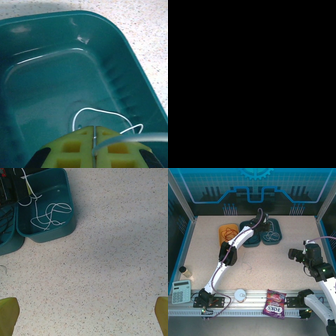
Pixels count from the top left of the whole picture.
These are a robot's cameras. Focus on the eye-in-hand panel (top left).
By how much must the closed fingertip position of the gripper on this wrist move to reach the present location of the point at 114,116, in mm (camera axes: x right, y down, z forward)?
(38, 14, 105)

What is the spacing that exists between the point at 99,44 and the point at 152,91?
0.093 meters

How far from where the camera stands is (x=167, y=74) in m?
0.269

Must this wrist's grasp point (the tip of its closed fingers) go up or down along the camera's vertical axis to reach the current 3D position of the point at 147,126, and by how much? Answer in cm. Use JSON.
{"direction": "down", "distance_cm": 2.2}

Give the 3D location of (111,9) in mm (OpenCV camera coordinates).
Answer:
(55, -148, 266)

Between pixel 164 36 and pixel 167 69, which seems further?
pixel 164 36

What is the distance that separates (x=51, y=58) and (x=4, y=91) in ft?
0.228

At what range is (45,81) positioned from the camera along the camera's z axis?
0.592 ft

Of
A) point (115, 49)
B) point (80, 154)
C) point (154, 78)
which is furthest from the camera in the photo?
point (154, 78)

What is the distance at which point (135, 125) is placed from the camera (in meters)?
0.190

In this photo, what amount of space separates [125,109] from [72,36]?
0.418 feet

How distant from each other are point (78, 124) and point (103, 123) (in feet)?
0.119

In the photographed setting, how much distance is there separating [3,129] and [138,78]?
0.153 meters

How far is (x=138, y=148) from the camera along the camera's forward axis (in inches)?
2.41

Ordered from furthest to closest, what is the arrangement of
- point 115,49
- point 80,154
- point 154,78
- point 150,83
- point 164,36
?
point 164,36 → point 154,78 → point 115,49 → point 150,83 → point 80,154

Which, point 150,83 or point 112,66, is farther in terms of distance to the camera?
point 112,66

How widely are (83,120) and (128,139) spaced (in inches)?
4.78

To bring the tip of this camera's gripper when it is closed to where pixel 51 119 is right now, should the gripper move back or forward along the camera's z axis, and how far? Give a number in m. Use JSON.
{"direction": "forward", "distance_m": 0.077}

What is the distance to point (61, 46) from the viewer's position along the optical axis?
7.43 inches

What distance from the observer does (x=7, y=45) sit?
0.139m

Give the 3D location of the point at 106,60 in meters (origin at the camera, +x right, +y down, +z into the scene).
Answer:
(0.033, -0.035, 0.198)

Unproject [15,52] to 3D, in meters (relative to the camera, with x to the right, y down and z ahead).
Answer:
(-0.076, -0.035, 0.156)

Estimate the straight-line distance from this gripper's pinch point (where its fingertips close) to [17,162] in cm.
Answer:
8.9

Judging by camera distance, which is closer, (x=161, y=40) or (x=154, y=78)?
(x=154, y=78)

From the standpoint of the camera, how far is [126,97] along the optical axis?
19.1cm

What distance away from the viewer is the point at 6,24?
122 millimetres

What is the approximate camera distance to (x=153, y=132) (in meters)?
0.170
